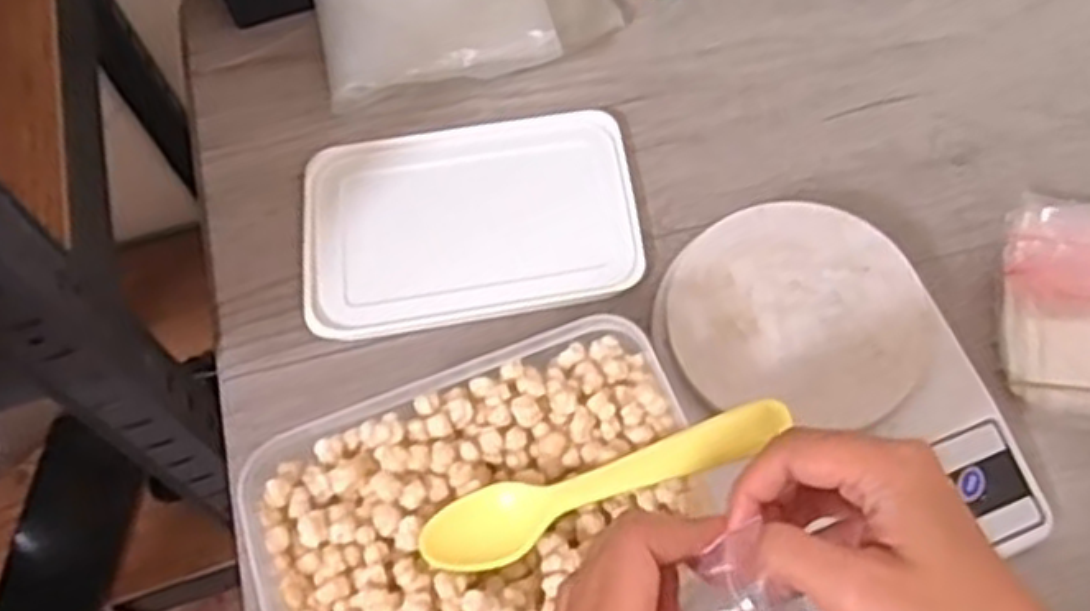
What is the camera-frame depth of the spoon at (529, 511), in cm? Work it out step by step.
Edge pixels: (423, 558), (784, 403)
Actual size parallel to the image plane ~ 16.3 cm
Size in pixels = sqrt((784 - 423)**2 + (558 - 403)**2) = 393 px
Focal length ~ 1050 px
Distance = focal length * actual size / size in pixels = 1050 * 16.3 / 393 = 43.5 cm
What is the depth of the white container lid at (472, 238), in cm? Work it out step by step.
Edge pixels: (302, 251), (637, 199)
Actual size parallel to the image plane ~ 19.7 cm
Size in pixels = sqrt((637 - 302)**2 + (251 - 199)**2) = 339 px
Distance = focal length * actual size / size in pixels = 1050 * 19.7 / 339 = 61.0 cm
